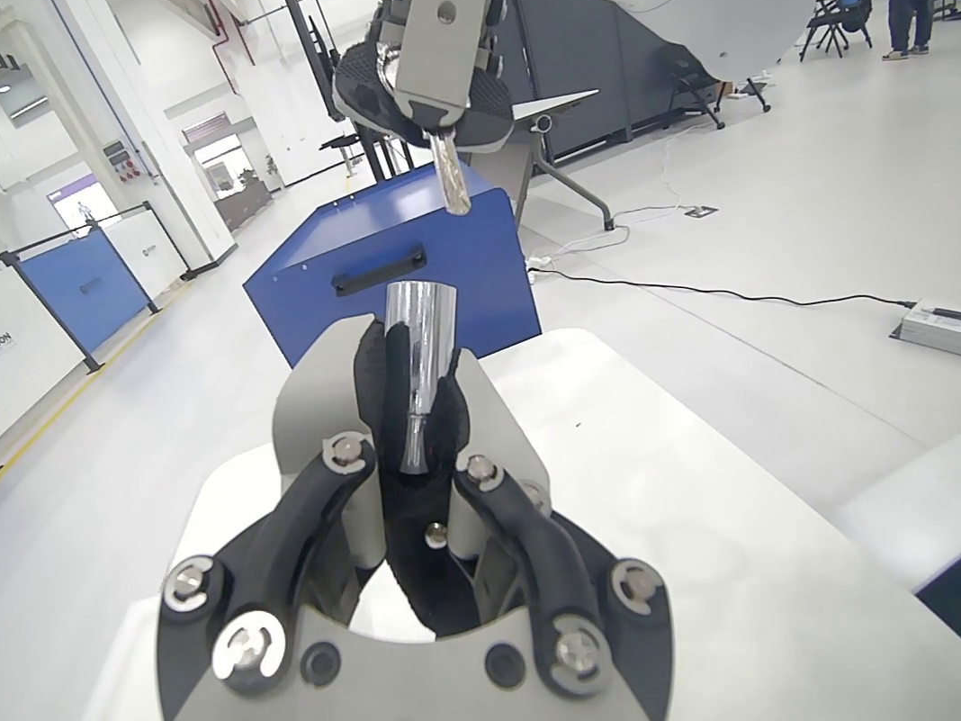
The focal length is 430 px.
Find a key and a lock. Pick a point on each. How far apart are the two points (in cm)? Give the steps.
Key: at (449, 182), depth ≈ 12.8 cm
Lock: at (418, 319), depth ≈ 11.7 cm
Offset across the image ≈ 4.3 cm
Depth offset = 12.8 - 11.7 = 1.1 cm
Total distance = √(offset across the image² + depth offset²) = √(4.3² + 1.1²) = 4.4 cm
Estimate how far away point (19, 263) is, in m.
3.461
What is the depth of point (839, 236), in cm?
163.7
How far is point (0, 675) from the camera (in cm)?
119.9
